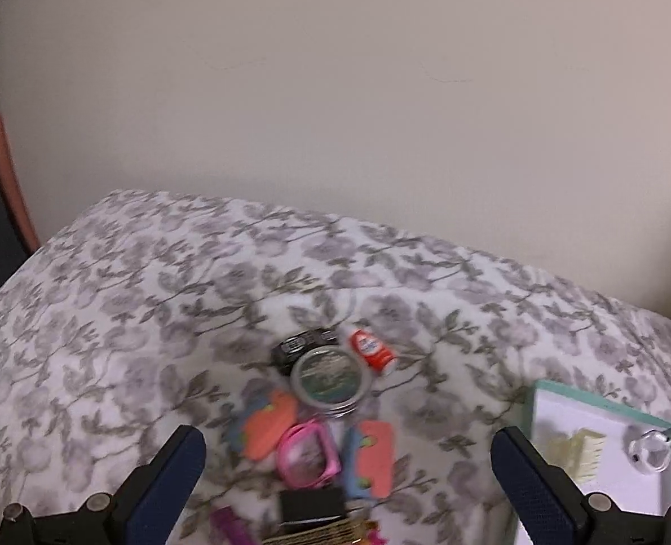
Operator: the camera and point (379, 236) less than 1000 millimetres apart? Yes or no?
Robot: yes
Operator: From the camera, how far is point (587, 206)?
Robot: Looks like 414 millimetres.
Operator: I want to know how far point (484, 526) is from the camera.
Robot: I'd say 213 millimetres.
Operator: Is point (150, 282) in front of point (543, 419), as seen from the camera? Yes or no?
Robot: no
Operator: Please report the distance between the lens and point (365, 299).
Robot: Somewhere near 418 millimetres.
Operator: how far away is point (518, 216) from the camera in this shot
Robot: 470 millimetres.
